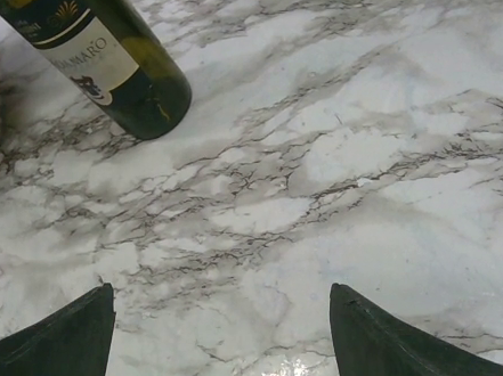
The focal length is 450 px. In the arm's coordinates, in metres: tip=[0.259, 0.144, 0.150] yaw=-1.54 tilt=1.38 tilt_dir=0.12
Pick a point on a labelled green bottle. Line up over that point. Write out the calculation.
Labelled green bottle: pixel (97, 54)
Spot straight below the gripper: (327, 372)
Offset right in the image ≈ -0.113 m
Offset up in the image ≈ 0.210 m
Image right, in the arm's axes = (cos(yaw), sin(yaw)) = (cos(-1.54), sin(-1.54)) = (0.031, -1.000)
Image up, in the arm's axes = (-sin(yaw), cos(yaw)) = (1.000, 0.031)
Move = offset right × image right + offset up × image up = -0.113 × (0.031, -1.000) + 0.210 × (1.000, 0.031) = (0.206, 0.120) m
Target = tip + move = (0.259, 0.144) + (0.206, 0.120) = (0.465, 0.264) m
Distance to move = √(0.206² + 0.120²) = 0.238 m
Lined up to begin with (within 0.02 m)? 0.238 ≥ 0.02, so no
